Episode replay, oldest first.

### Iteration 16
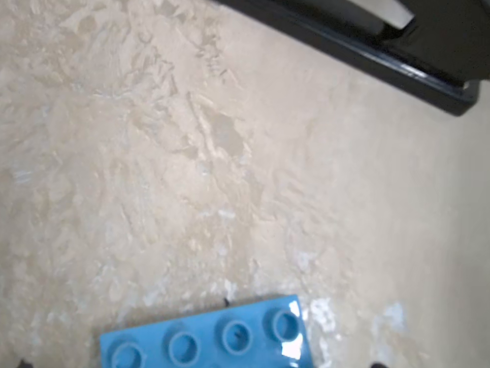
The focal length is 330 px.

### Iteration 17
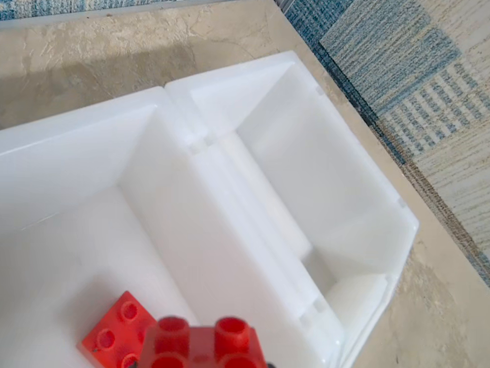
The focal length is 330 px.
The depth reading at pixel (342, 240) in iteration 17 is 26.5 centimeters.

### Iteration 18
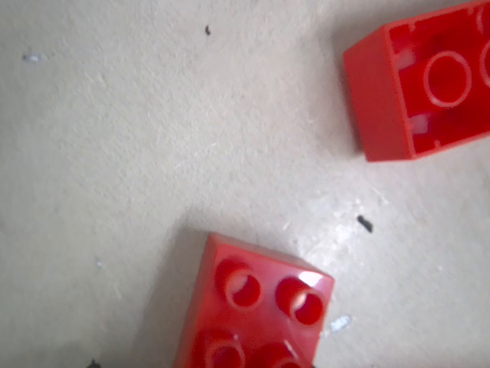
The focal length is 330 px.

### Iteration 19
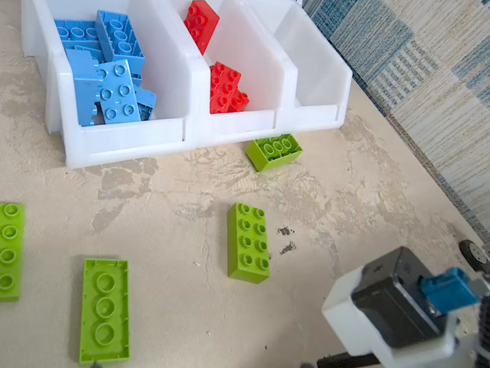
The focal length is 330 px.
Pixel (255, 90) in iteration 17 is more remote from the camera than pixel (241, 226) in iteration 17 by 8.2 centimeters.
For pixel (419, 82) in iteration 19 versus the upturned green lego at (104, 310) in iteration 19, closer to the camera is the upturned green lego at (104, 310) in iteration 19.
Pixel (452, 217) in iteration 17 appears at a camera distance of 47.5 centimeters.
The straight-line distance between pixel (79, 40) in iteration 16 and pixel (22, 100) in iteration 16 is 3.3 centimeters.
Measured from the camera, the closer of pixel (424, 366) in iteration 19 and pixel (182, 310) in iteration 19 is pixel (424, 366) in iteration 19.
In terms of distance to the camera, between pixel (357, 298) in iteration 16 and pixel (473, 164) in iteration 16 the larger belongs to pixel (473, 164) in iteration 16.
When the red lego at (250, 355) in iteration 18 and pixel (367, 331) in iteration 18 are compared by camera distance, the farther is pixel (367, 331) in iteration 18.
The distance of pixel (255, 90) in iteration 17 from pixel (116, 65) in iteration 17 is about 11.4 centimeters.
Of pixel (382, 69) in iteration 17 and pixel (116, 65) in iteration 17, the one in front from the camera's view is pixel (116, 65) in iteration 17.
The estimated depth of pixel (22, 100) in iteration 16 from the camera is 11.4 centimeters.
